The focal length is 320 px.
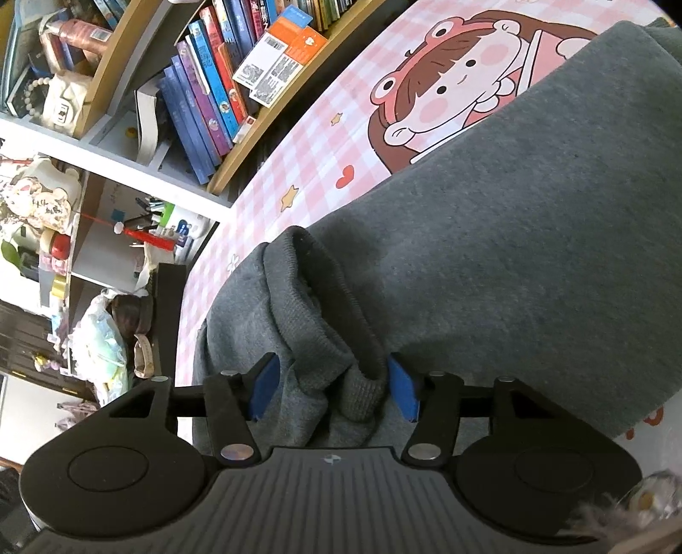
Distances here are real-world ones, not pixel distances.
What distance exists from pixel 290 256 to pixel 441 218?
8.2 cm

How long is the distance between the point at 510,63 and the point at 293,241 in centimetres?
20.6

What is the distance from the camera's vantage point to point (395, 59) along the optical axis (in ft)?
0.924

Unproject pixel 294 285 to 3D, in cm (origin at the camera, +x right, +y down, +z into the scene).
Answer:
(-1.6, 0.0, 14.4)

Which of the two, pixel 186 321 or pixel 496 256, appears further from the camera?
pixel 186 321

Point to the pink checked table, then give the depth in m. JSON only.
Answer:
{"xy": [333, 141], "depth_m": 0.324}

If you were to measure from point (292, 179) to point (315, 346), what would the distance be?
28.7cm

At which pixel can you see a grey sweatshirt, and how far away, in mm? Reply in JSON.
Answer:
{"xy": [533, 239], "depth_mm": 120}

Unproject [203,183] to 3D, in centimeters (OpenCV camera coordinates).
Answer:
(-25.7, -20.5, 58.8)

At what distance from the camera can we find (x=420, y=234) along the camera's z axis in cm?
16.8

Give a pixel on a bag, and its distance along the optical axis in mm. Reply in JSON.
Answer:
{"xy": [102, 337], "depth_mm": 557}

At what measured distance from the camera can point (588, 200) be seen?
0.331 ft

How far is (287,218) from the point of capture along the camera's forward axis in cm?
34.5

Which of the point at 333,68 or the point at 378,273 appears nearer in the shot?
the point at 378,273

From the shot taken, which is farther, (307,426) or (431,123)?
(431,123)

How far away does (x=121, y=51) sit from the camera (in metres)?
0.313

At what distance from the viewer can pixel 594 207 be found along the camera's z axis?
98 millimetres

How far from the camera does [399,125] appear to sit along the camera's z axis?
242mm

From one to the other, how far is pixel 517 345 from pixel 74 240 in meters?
0.846

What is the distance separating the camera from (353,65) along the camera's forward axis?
0.358 meters
